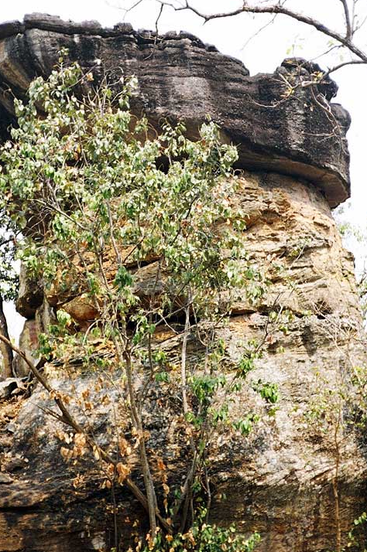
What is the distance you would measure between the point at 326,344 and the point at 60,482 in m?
6.39

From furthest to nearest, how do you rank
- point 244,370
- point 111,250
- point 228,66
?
point 228,66
point 111,250
point 244,370

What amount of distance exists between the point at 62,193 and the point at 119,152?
134 cm

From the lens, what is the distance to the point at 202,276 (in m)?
13.7

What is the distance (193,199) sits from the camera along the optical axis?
13299 mm

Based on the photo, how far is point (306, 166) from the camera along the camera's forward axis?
19231 mm

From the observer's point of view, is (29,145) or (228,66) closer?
(29,145)

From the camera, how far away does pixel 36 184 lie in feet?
43.1

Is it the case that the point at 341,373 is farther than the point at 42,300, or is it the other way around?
the point at 42,300

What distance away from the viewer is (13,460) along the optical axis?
14716 mm

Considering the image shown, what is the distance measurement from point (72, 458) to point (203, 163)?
5880 millimetres

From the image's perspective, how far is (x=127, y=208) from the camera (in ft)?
41.6

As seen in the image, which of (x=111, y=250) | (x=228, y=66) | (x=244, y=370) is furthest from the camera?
(x=228, y=66)

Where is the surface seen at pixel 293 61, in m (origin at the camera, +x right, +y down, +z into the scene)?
(2.72, -5.35, 18.75)

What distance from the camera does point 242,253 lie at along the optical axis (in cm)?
1354

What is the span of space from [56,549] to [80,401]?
250 centimetres

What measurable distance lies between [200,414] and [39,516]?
3.30 meters

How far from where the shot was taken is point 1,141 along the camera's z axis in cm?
2004

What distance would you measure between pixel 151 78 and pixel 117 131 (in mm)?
5333

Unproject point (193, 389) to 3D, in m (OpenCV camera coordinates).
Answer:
(0.16, 1.92, 12.94)

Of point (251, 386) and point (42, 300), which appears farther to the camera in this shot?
point (42, 300)

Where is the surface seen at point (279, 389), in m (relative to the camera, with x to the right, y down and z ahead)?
(1.97, 2.32, 15.74)

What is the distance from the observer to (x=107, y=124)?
1358cm
